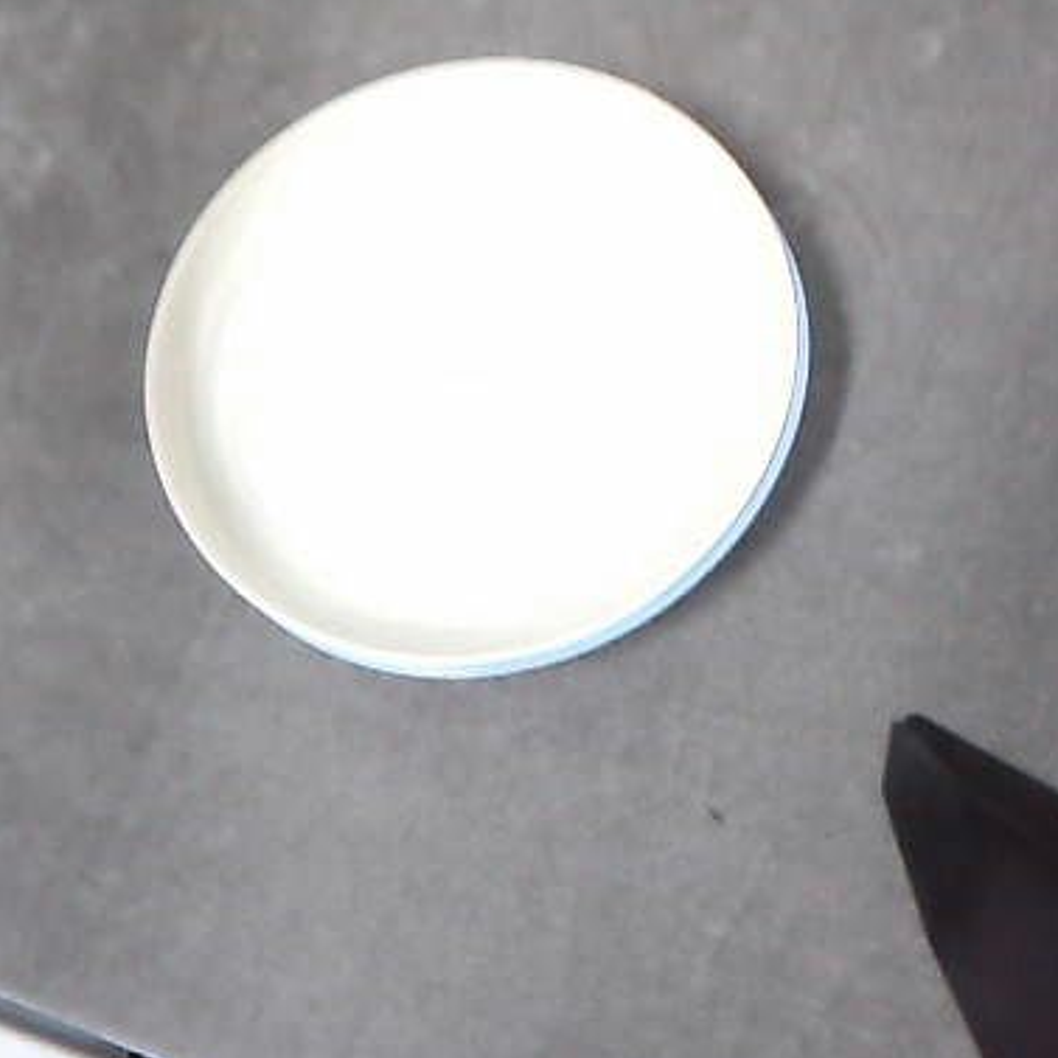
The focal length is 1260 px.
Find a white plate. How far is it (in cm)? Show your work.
Position in the image: (481, 363)
Edges: (190, 535), (762, 202)
Size in pixels = sqrt((762 - 190)^2 + (535 - 202)^2) = 662 px
Real size ≈ 20.4 cm
Depth = focal length * real size / size in pixels = 1260 * 20.4 / 662 = 38.8 cm
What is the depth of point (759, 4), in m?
0.443
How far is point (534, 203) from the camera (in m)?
0.430
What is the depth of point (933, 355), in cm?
37.6
